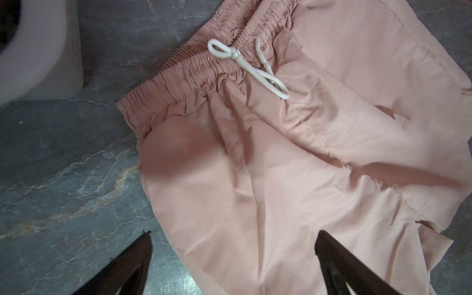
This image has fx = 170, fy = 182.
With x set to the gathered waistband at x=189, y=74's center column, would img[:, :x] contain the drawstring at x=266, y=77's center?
no

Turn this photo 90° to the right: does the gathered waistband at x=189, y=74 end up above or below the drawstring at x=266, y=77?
above

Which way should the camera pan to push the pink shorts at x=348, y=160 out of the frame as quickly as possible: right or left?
left

